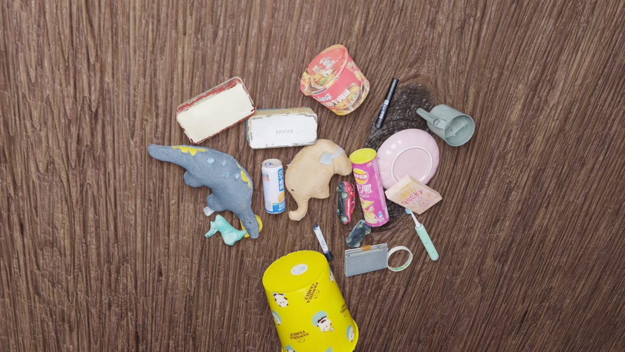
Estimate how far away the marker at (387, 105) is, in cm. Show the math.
Opposite edges: (396, 78), (377, 128)
Real size parallel to the image plane: about 13.7 cm
Apparent size = sqrt((396 - 377)^2 + (128 - 78)^2) = 53 px
Focal length: about 450 px
Depth = focal length * real size / apparent size = 450 * 13.7 / 53 = 116.3 cm
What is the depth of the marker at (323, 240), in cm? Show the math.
Opposite edges: (314, 224), (330, 261)
Real size parallel to the image plane: about 11.4 cm
Apparent size = sqrt((330 - 314)^2 + (261 - 224)^2) = 40 px
Depth = focal length * real size / apparent size = 450 * 11.4 / 40 = 128.2 cm
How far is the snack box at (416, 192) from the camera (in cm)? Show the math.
Opposite edges: (384, 192), (441, 198)
Real size parallel to the image plane: about 15.9 cm
Apparent size = sqrt((441 - 384)^2 + (198 - 192)^2) = 57 px
Depth = focal length * real size / apparent size = 450 * 15.9 / 57 = 125.5 cm
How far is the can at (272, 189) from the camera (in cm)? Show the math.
Opposite edges: (270, 158), (276, 213)
Real size parallel to the image plane: about 14.2 cm
Apparent size = sqrt((276 - 270)^2 + (213 - 158)^2) = 55 px
Depth = focal length * real size / apparent size = 450 * 14.2 / 55 = 116.2 cm
